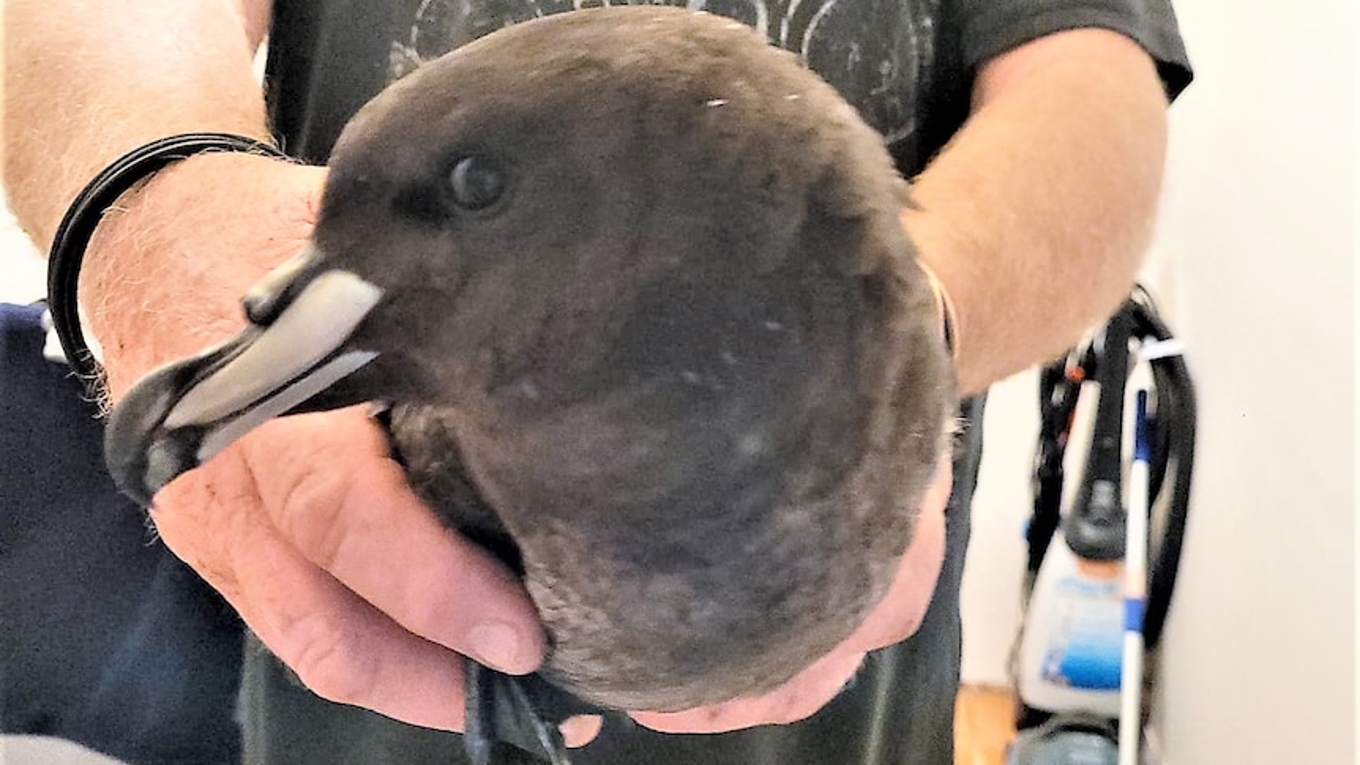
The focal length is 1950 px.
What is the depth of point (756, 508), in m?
0.43
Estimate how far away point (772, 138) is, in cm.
40.9
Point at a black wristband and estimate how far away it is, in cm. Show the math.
Position in the image: (92, 218)
Opposite edges: (51, 313), (190, 133)
Size in pixels = √((190 − 51)² + (313 − 133)²) = 227 px
Physical size ≈ 6.0 cm
Depth = focal length × physical size / size in pixels = 1950 × 6.0 / 227 = 51.5 cm
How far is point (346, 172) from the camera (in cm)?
41.4
